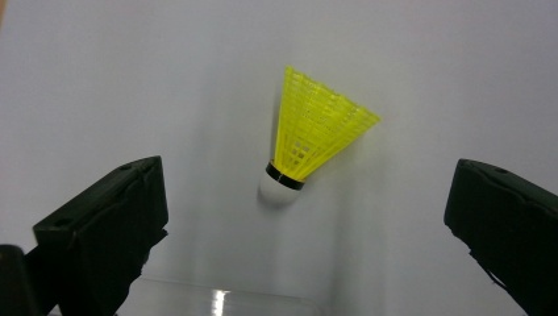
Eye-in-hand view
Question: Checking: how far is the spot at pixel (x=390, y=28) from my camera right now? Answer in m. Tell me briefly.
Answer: The distance from the camera to the spot at pixel (x=390, y=28) is 0.200 m.

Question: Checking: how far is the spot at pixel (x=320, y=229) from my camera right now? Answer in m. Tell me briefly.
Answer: The distance from the camera to the spot at pixel (x=320, y=229) is 0.189 m.

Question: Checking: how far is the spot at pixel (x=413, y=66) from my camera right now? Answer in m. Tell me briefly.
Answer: The distance from the camera to the spot at pixel (x=413, y=66) is 0.193 m.

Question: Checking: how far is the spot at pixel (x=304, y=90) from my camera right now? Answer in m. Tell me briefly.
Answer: The distance from the camera to the spot at pixel (x=304, y=90) is 0.168 m.

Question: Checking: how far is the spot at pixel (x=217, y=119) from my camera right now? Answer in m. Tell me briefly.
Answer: The distance from the camera to the spot at pixel (x=217, y=119) is 0.216 m.

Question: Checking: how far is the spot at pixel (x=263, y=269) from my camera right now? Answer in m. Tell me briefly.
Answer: The distance from the camera to the spot at pixel (x=263, y=269) is 0.192 m.

